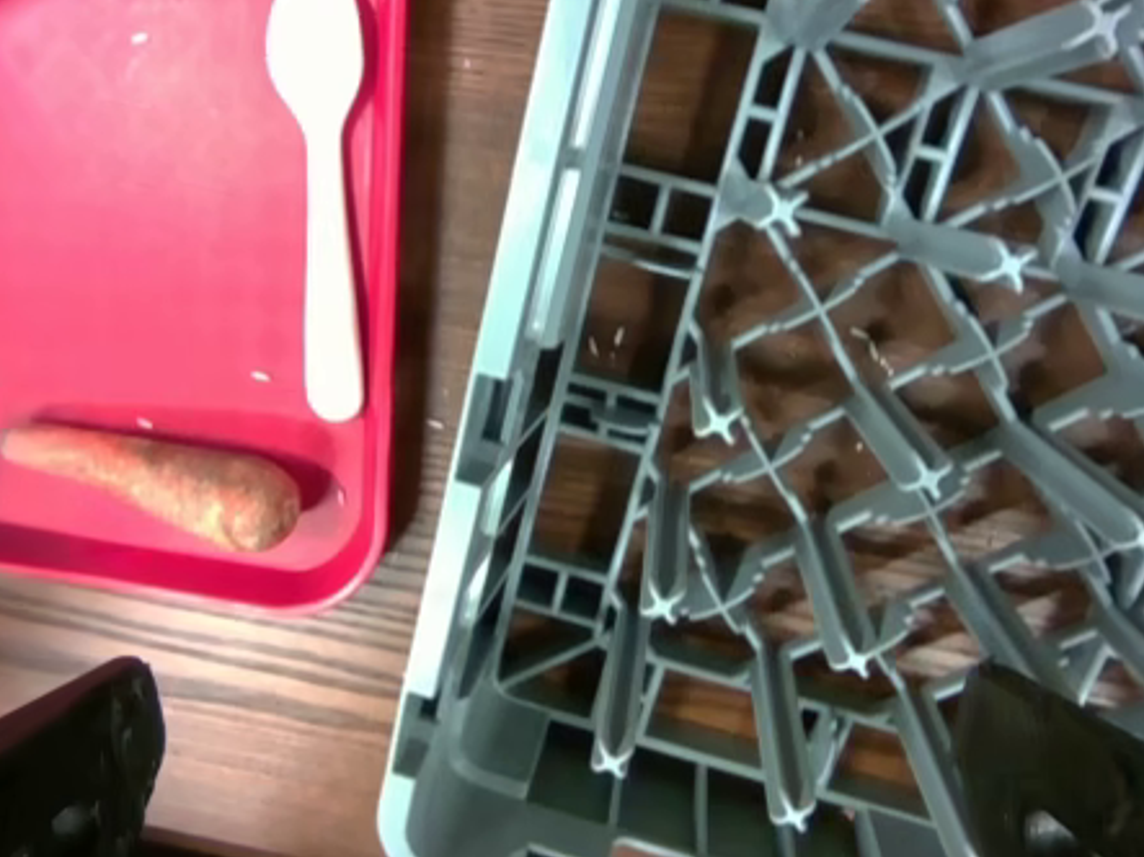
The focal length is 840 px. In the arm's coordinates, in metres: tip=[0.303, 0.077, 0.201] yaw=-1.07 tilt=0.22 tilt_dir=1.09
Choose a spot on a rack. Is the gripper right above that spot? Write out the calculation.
Rack: at (533, 210)
Spot straight below the gripper: (634, 352)
Offset right in the picture: about -0.021 m
Offset up in the picture: about 0.051 m
Picture right, in the arm's axes = (cos(yaw), sin(yaw)) = (cos(-1.07), sin(-1.07)) = (0.480, -0.877)
Picture up, in the arm's axes = (-sin(yaw), cos(yaw)) = (0.877, 0.480)
Move = offset right * picture right + offset up * picture up = -0.021 * (0.480, -0.877) + 0.051 * (0.877, 0.480) = (0.035, 0.043) m
Target = tip + move = (0.303, 0.077) + (0.035, 0.043) = (0.338, 0.120) m
Length of the move = sqrt(0.035^2 + 0.043^2) = 0.055 m
Lined up (within 0.02 m)? 0.055 >= 0.02, so no
